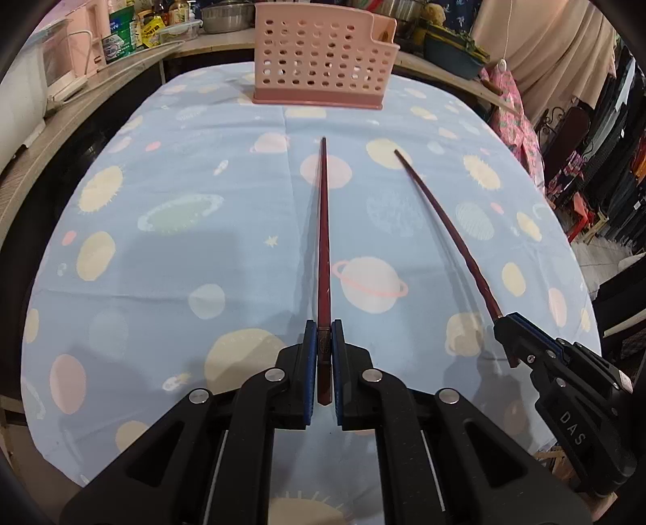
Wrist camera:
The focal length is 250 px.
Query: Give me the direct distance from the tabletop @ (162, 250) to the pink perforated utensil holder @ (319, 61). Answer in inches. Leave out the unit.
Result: 10.7
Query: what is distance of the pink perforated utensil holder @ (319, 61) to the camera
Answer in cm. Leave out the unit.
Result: 23.0
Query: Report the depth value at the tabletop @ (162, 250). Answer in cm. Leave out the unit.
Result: 15.2
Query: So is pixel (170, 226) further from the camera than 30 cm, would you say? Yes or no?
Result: no
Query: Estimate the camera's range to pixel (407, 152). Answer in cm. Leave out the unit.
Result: 25.0
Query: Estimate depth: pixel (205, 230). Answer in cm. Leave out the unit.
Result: 16.6
